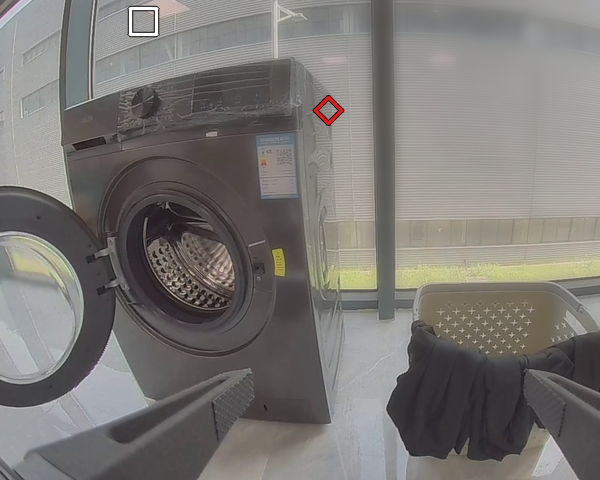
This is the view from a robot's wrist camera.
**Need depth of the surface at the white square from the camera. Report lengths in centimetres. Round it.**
113 centimeters.

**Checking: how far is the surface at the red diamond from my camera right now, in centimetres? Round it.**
75 centimeters.

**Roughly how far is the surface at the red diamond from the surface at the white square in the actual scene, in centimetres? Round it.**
113 centimeters.

